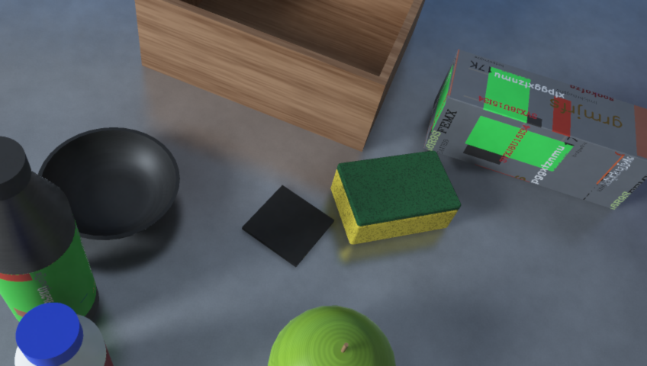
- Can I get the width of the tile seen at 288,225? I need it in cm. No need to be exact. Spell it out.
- Five centimetres
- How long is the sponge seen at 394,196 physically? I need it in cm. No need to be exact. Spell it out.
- Ten centimetres
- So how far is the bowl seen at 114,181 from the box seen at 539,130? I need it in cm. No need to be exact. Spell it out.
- Thirty-five centimetres
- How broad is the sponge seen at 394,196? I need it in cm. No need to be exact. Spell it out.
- Seven centimetres
